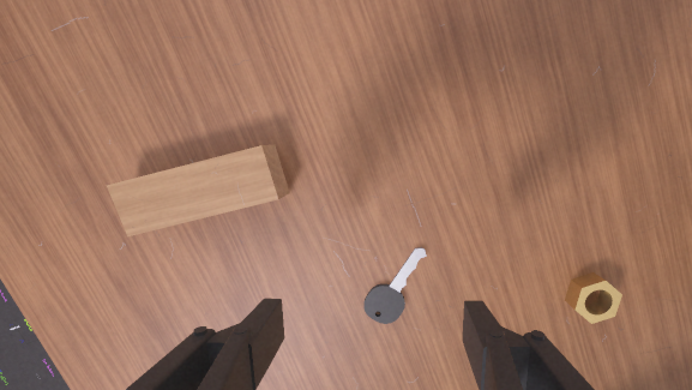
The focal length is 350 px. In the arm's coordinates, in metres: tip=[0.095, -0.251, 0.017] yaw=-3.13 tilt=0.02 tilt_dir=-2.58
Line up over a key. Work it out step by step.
Key: at (391, 293)
Spot straight below the gripper: (377, 267)
Error right in the image: about 0.009 m
Error up in the image: about -0.017 m
Image right, in the arm's axes = (cos(yaw), sin(yaw)) = (cos(-3.13), sin(-3.13)) = (-1.000, -0.012)
Image up, in the arm's axes = (-sin(yaw), cos(yaw)) = (0.012, -1.000)
Move = error right * image right + error up * image up = 0.009 * (-1.000, -0.012) + (-0.017) * (0.012, -1.000) = (-0.009, 0.017) m
New position = tip + move = (0.095, -0.251) + (-0.009, 0.017) = (0.086, -0.234) m
Distance to move = sqrt((-0.009)^2 + 0.017^2) = 0.019 m
Lined up already (within 0.02 m)? 0.019 < 0.02, so yes
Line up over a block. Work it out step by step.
Block: at (199, 190)
Spot straight below the gripper: (377, 267)
Error right in the image: about -0.098 m
Error up in the image: about 0.054 m
Image right, in the arm's axes = (cos(yaw), sin(yaw)) = (cos(-3.13), sin(-3.13)) = (-1.000, -0.012)
Image up, in the arm's axes = (-sin(yaw), cos(yaw)) = (0.012, -1.000)
Move = error right * image right + error up * image up = -0.098 * (-1.000, -0.012) + 0.054 * (0.012, -1.000) = (0.099, -0.053) m
New position = tip + move = (0.095, -0.251) + (0.099, -0.053) = (0.194, -0.304) m
Distance to move = sqrt(0.099^2 + (-0.053)^2) = 0.112 m
Lined up already (within 0.02 m)? 0.112 >= 0.02, so no
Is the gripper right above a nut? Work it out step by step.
Nut: at (600, 305)
Spot straight below the gripper: (377, 267)
Error right in the image: about 0.143 m
Error up in the image: about -0.025 m
Image right, in the arm's axes = (cos(yaw), sin(yaw)) = (cos(-3.13), sin(-3.13)) = (-1.000, -0.012)
Image up, in the arm's axes = (-sin(yaw), cos(yaw)) = (0.012, -1.000)
Move = error right * image right + error up * image up = 0.143 * (-1.000, -0.012) + (-0.025) * (0.012, -1.000) = (-0.143, 0.023) m
New position = tip + move = (0.095, -0.251) + (-0.143, 0.023) = (-0.048, -0.228) m
Distance to move = sqrt((-0.143)^2 + 0.023^2) = 0.145 m
Lined up (within 0.02 m)? 0.145 >= 0.02, so no
